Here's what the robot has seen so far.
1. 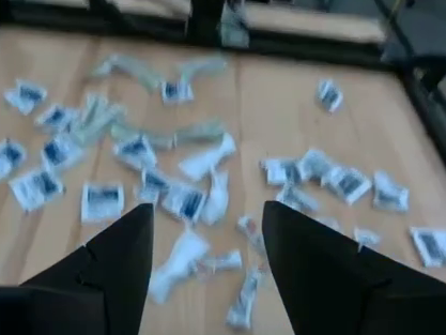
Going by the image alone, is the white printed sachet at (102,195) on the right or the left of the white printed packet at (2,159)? right
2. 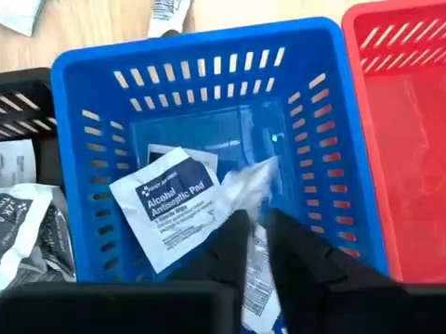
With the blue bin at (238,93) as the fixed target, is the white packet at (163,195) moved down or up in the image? up
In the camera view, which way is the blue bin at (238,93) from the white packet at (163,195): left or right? right
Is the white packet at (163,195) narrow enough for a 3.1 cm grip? no
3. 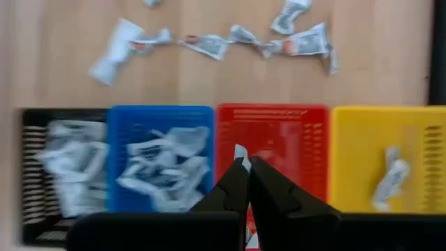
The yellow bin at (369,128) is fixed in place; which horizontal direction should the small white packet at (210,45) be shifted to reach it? right
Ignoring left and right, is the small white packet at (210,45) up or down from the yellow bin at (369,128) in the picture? up
